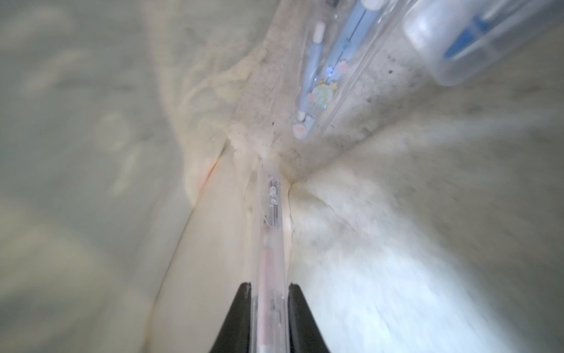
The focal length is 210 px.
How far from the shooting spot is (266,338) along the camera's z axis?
7.0 cm

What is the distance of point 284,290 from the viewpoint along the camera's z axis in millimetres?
83

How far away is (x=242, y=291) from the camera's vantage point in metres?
0.085

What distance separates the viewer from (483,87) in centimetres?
8.6

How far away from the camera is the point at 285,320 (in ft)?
0.245

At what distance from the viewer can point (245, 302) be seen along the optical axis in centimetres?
7.8

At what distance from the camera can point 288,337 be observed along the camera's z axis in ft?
0.238

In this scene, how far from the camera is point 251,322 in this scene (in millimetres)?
78

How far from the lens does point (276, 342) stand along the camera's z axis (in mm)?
70
